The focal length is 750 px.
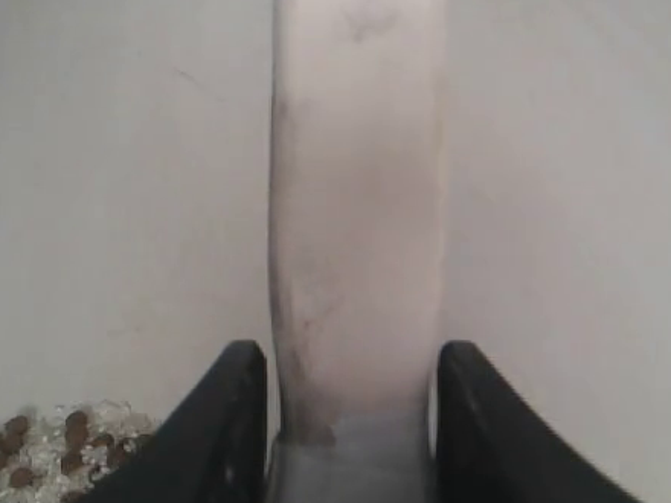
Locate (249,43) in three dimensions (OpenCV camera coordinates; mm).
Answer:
(-57, -138, 489)

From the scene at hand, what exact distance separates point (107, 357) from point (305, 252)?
0.784ft

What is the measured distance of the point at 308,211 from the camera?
0.10 metres

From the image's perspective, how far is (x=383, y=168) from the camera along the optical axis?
0.10 metres

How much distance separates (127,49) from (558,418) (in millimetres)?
381

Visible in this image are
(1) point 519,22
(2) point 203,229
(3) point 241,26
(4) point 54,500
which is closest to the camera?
(4) point 54,500

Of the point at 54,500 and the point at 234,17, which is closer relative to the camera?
the point at 54,500

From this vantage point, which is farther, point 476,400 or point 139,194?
point 139,194

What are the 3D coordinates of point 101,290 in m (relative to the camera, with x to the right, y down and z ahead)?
(-0.105, 0.017, 0.343)

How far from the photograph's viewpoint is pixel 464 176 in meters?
0.36

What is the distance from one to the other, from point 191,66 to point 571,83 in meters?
0.24

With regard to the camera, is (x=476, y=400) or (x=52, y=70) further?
(x=52, y=70)

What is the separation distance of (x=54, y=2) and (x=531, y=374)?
48.5 cm

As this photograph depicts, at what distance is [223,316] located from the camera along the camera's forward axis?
320 mm

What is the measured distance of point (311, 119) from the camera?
9.6 centimetres

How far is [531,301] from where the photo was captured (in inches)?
11.85

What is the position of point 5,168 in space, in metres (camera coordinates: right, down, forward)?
(-0.185, -0.047, 0.425)

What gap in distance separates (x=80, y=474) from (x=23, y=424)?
0.04 m

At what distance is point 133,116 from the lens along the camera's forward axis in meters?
0.44

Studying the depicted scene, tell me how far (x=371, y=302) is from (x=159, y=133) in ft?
1.17

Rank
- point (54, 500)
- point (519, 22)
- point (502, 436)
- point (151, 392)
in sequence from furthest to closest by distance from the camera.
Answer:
point (519, 22) → point (151, 392) → point (54, 500) → point (502, 436)

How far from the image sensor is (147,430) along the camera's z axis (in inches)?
11.20

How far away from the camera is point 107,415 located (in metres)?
0.29
